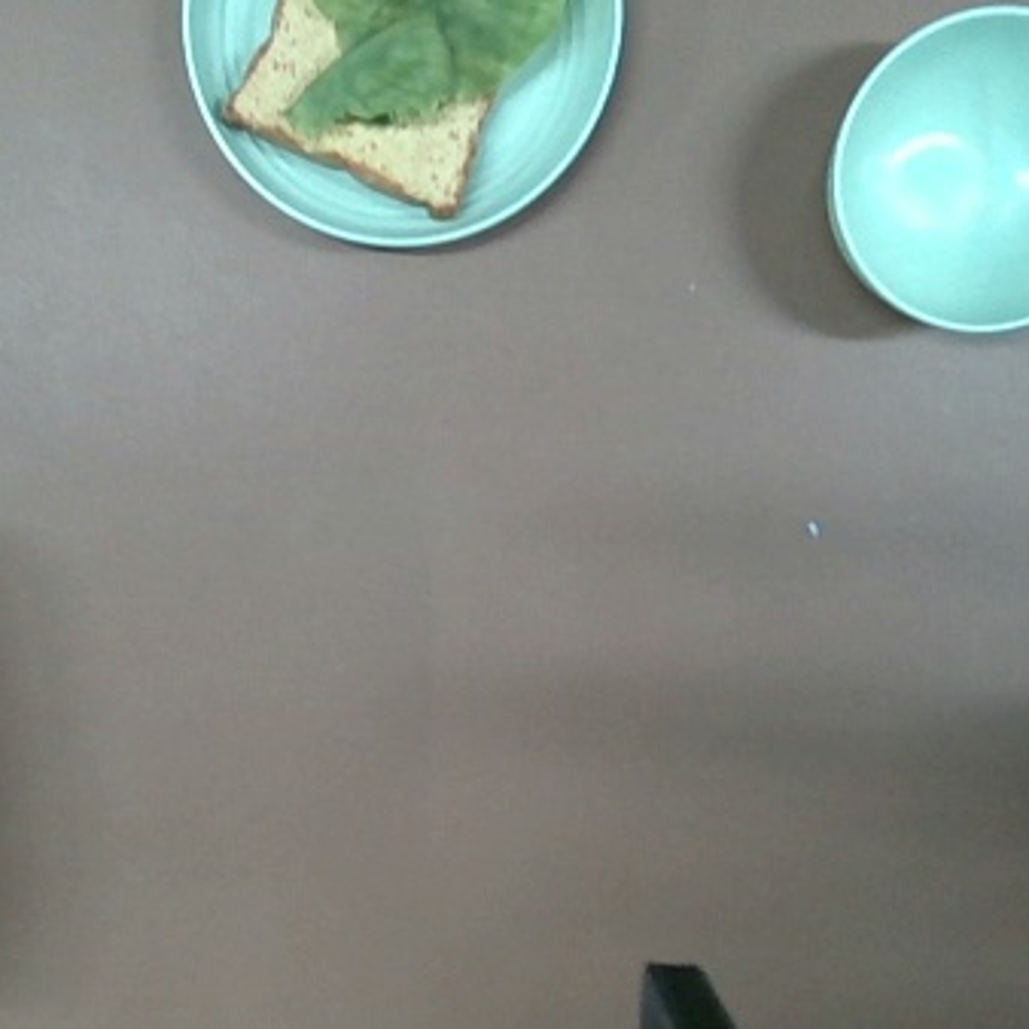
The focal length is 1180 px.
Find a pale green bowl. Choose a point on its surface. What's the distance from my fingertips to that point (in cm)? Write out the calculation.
Where the fingertips would meet: at (294, 1028), depth ≈ 16.4 cm
Pale green bowl: at (990, 156), depth ≈ 53.8 cm
Forward = object depth - fingertip depth = 53.8 - 16.4 = 37.4 cm
Right of the fingertips ≈ 29.6 cm
Down from the fingertips ≈ -25.8 cm
Straight-line distance = √(forward² + right² + down²) = √(37.4² + 29.6² + (-25.8)²) = 54.2 cm
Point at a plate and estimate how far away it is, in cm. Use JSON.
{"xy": [546, 114], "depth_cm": 54.9}
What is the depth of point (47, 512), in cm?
59.9
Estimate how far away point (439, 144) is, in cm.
53.8
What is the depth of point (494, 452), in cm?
58.5
